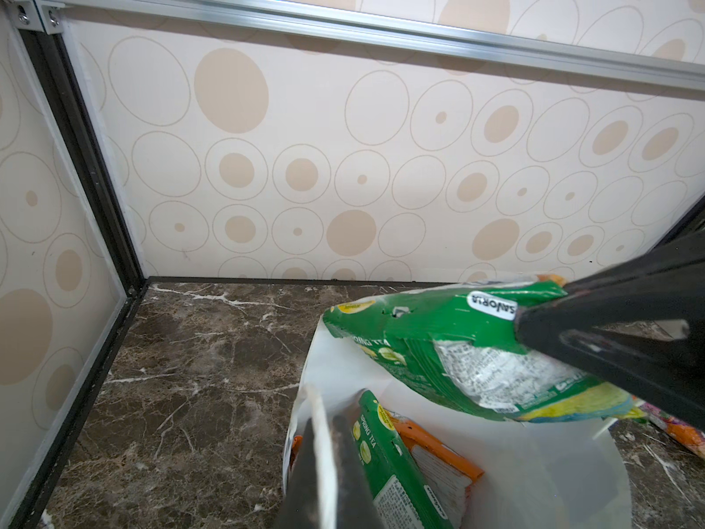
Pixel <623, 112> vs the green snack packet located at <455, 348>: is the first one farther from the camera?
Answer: Yep
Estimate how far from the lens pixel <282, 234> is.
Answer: Roughly 584mm
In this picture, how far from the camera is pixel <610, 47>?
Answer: Roughly 489mm
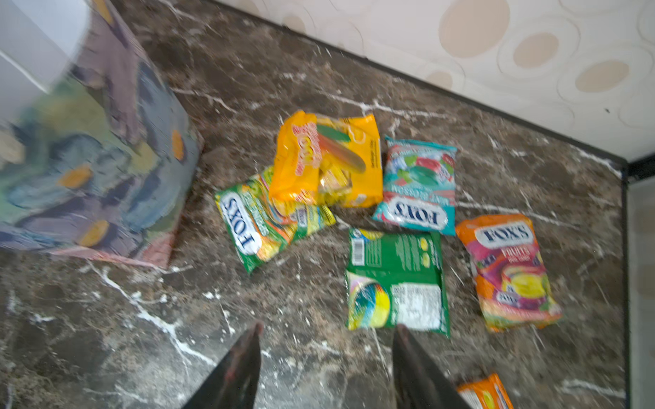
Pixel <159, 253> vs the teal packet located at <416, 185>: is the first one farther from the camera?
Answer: Nope
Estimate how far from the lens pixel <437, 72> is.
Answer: Roughly 495mm
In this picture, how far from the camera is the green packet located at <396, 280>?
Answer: Roughly 338mm
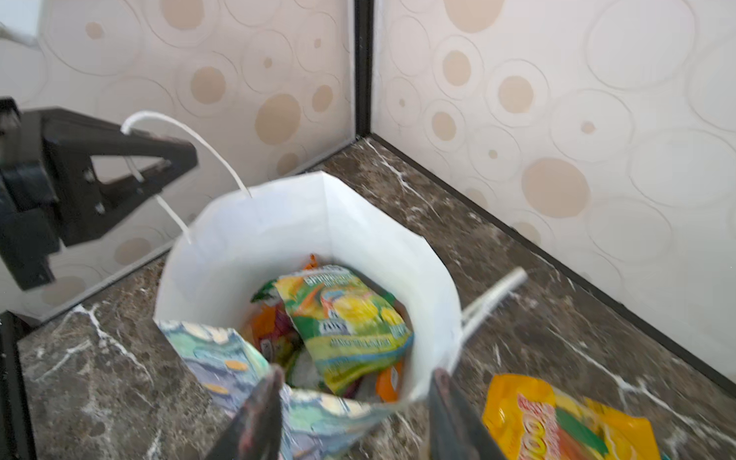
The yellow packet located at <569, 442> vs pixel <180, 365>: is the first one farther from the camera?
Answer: Nope
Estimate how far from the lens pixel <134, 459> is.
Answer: Roughly 406mm
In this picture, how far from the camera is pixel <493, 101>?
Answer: Roughly 553mm
